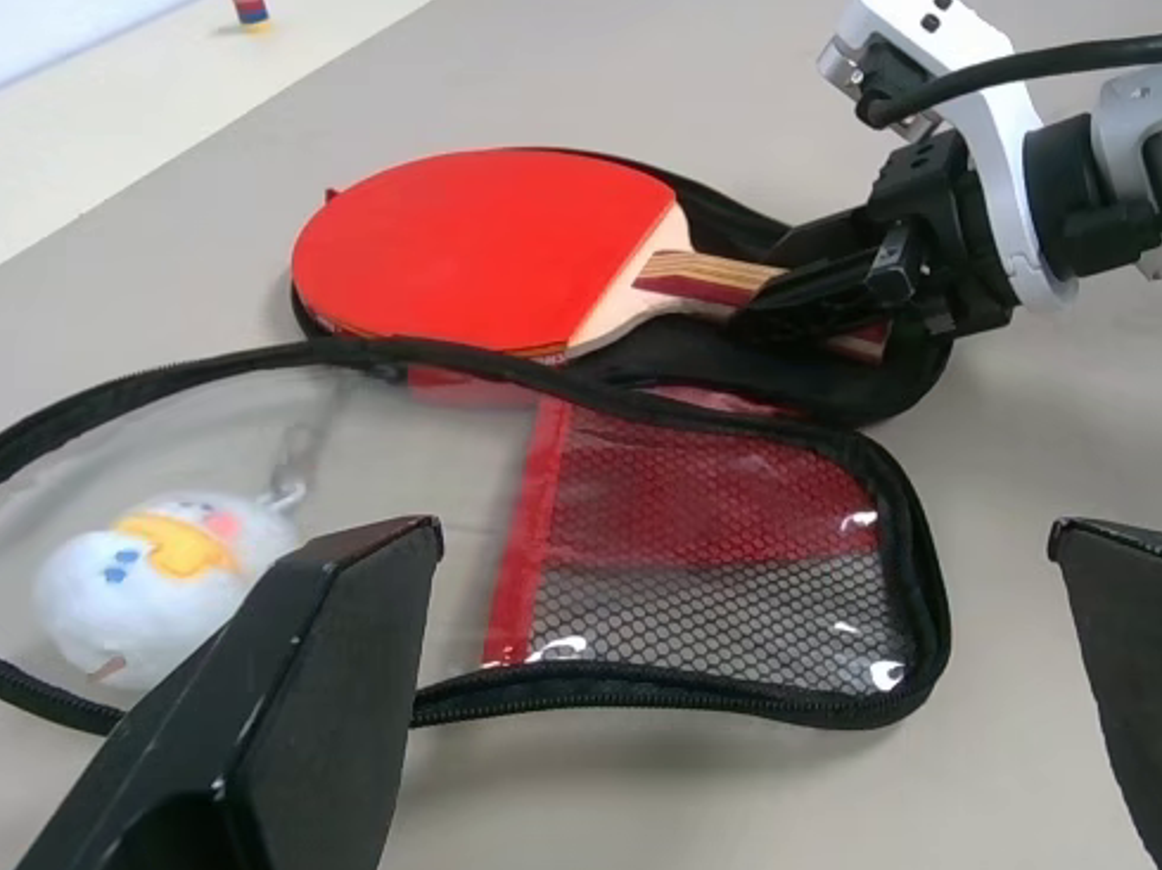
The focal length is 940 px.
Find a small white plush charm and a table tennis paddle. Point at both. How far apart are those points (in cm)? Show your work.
Small white plush charm: pixel (133, 596), depth ≈ 23.0 cm
Table tennis paddle: pixel (534, 252), depth ≈ 37.0 cm
Gap across the image ≈ 14.2 cm
Depth gap = 37.0 - 23.0 = 14.0 cm
Straight-line distance = √(gap across the image² + depth gap²) = √(14.2² + 14.0²) = 19.9 cm
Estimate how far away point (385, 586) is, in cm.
8.6
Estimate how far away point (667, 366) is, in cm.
32.7
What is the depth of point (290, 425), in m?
0.316
